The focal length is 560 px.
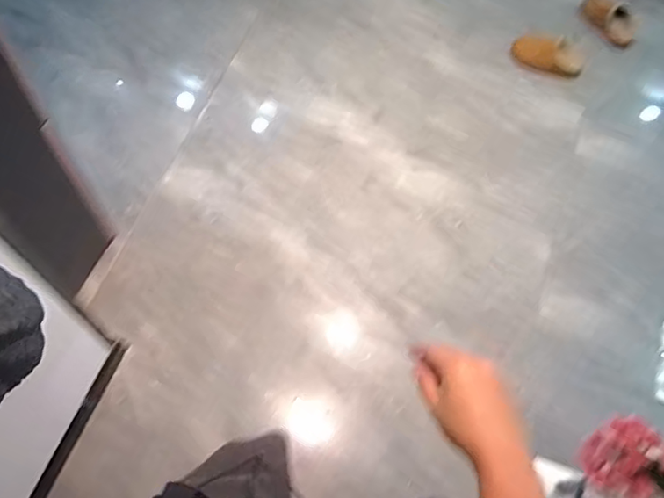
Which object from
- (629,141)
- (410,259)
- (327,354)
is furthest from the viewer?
(629,141)

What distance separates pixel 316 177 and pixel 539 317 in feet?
2.46

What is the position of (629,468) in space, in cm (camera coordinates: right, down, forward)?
(53.4, 40.2, 109.9)

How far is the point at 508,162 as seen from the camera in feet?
6.04

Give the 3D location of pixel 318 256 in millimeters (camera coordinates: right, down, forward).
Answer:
(-47, 22, 1670)

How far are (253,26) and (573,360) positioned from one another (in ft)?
4.85

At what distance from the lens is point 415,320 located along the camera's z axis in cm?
160.4

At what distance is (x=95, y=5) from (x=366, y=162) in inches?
47.98

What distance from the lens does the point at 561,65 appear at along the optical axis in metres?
2.03

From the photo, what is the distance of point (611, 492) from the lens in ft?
3.63

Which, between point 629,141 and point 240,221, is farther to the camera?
point 629,141

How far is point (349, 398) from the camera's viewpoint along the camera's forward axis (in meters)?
1.48

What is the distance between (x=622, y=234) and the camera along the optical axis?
1.76 meters

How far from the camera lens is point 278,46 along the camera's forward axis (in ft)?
6.44

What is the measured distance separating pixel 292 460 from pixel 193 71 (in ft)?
4.55

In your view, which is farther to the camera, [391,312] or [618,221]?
[618,221]

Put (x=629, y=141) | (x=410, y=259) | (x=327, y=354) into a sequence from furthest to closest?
1. (x=629, y=141)
2. (x=410, y=259)
3. (x=327, y=354)

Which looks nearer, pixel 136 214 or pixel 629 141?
pixel 136 214

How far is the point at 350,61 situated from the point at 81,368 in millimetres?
1364

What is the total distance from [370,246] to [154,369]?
72.4cm

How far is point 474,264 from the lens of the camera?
5.560 ft

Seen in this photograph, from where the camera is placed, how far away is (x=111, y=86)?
5.986 feet

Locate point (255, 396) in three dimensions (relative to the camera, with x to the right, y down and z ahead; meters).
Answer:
(-0.206, 0.389, 1.451)
